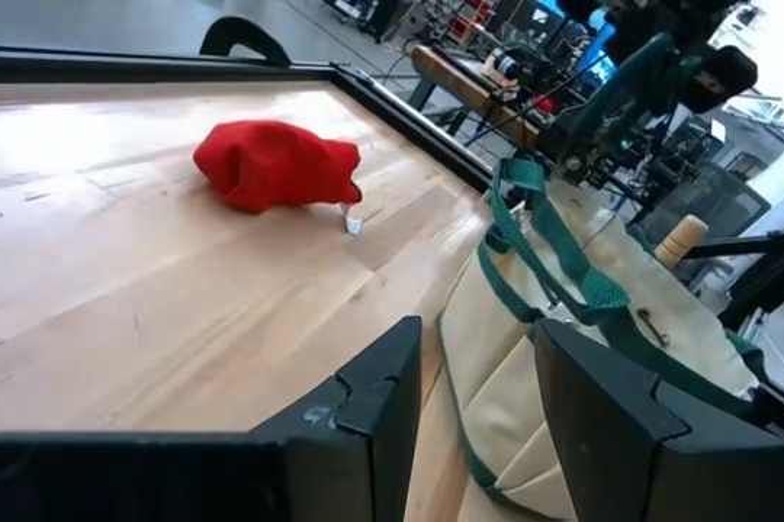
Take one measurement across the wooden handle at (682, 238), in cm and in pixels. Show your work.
True size ≈ 4.3 cm
Opposite edges: (660, 261), (700, 221)
Apparent size = √((700 − 660)² + (261 − 221)²) = 57 px
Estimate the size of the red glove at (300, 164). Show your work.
True size ≈ 12.5 cm
Opposite edges: (200, 168), (358, 162)
Apparent size = √((358 − 200)² + (168 − 162)²) = 158 px
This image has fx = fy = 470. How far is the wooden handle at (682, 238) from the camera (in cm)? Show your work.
Depth = focal length × true size ÷ apparent size = 470 × 4.3 ÷ 57 = 35.5 cm
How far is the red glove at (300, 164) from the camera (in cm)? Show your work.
Depth = focal length × true size ÷ apparent size = 470 × 12.5 ÷ 158 = 37.2 cm
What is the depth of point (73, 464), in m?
0.035
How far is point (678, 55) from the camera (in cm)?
39.3
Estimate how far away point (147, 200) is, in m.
0.316
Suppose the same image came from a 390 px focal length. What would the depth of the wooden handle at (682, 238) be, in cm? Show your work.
Depth = focal length × true size ÷ apparent size = 390 × 4.3 ÷ 57 = 29.4 cm
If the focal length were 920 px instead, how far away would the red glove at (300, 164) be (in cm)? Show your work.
Depth = focal length × true size ÷ apparent size = 920 × 12.5 ÷ 158 = 72.8 cm
